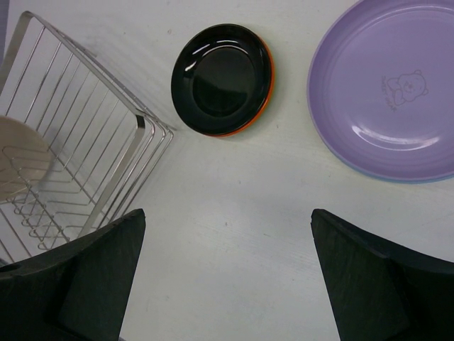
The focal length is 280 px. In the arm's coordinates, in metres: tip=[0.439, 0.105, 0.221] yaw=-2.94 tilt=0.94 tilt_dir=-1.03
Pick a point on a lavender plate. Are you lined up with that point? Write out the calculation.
Lavender plate: pixel (386, 99)
Spot straight below the gripper: (304, 194)
Gap right in the image ~ 0.095 m
Gap up in the image ~ 0.105 m
Image right, in the arm's axes = (cos(yaw), sin(yaw)) = (cos(-2.94), sin(-2.94)) = (-0.980, -0.200)
Image up, in the arm's axes = (-sin(yaw), cos(yaw)) = (0.200, -0.980)
Move = gap right * image right + gap up * image up = 0.095 * (-0.980, -0.200) + 0.105 * (0.200, -0.980) = (-0.072, -0.122) m
Goal = tip + move = (0.439, 0.105) + (-0.072, -0.122) = (0.367, -0.017) m
Length of the move = sqrt((-0.072)**2 + (-0.122)**2) = 0.142 m
Lined up (within 0.02 m)? 0.142 >= 0.02, so no
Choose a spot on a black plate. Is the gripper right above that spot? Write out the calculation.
Black plate: pixel (221, 79)
Spot straight below the gripper: (304, 194)
Gap right in the image ~ -0.106 m
Gap up in the image ~ 0.159 m
Image right, in the arm's axes = (cos(yaw), sin(yaw)) = (cos(-2.94), sin(-2.94)) = (-0.980, -0.200)
Image up, in the arm's axes = (-sin(yaw), cos(yaw)) = (0.200, -0.980)
Move = gap right * image right + gap up * image up = -0.106 * (-0.980, -0.200) + 0.159 * (0.200, -0.980) = (0.136, -0.135) m
Goal = tip + move = (0.439, 0.105) + (0.136, -0.135) = (0.575, -0.030) m
Length of the move = sqrt(0.136**2 + (-0.135)**2) = 0.192 m
Lined up (within 0.02 m)? 0.192 >= 0.02, so no
